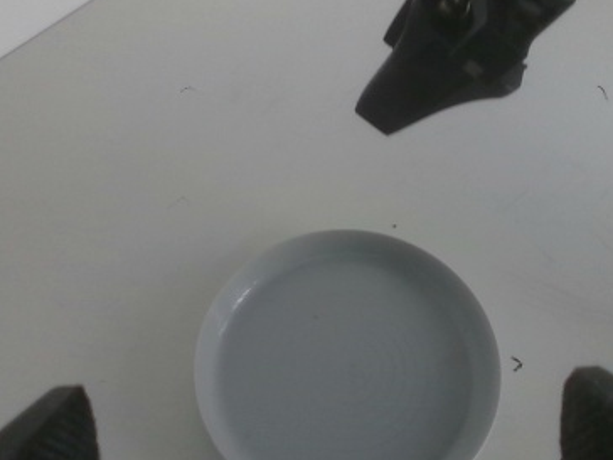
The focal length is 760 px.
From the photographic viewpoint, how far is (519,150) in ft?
2.01

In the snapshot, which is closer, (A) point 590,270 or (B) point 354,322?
(B) point 354,322

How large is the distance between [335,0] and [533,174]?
266 mm

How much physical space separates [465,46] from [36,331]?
0.36m

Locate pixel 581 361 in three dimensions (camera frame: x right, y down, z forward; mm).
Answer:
(182, 87, 504)

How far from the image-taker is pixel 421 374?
0.48m

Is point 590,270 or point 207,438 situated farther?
point 590,270

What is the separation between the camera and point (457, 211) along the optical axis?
0.58 m

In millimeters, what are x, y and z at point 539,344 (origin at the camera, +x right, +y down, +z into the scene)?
(157, 77, 512)

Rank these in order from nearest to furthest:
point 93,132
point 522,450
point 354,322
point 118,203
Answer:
1. point 522,450
2. point 354,322
3. point 118,203
4. point 93,132

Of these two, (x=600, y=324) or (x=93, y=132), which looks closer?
(x=600, y=324)

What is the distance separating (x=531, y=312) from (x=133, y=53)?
40.7 cm

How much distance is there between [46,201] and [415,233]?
281 mm

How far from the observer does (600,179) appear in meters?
0.59

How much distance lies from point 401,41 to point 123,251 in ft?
1.06

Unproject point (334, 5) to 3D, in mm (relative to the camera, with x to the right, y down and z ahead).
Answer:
(26, -212, 726)

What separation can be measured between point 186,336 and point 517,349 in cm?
22.4

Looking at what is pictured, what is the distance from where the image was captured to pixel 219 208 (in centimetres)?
58.3

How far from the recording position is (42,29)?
2.230ft

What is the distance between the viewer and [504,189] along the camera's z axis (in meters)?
0.59

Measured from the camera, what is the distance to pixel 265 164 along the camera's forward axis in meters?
0.61

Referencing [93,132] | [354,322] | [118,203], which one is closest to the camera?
[354,322]

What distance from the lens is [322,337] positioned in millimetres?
502
